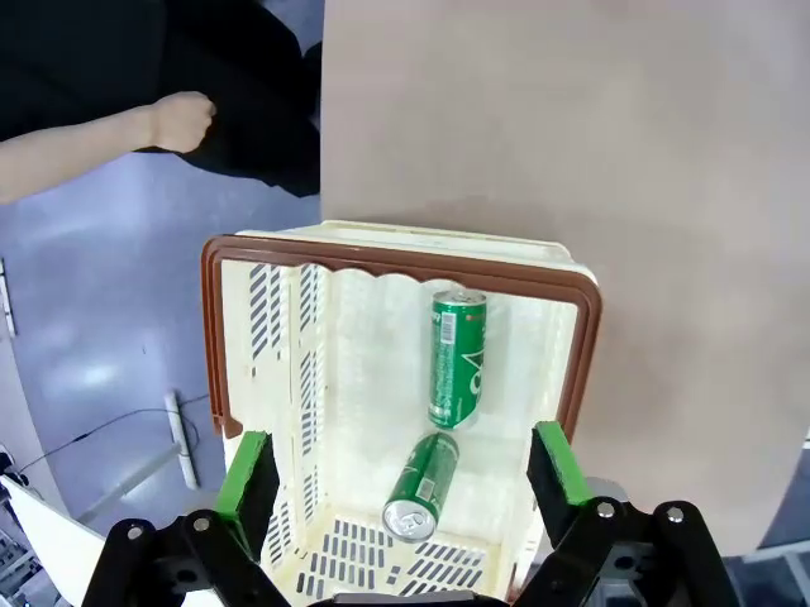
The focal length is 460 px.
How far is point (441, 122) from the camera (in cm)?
41.8
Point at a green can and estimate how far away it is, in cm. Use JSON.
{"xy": [460, 310], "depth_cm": 40.6}
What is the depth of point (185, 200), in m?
1.520
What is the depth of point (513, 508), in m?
0.479
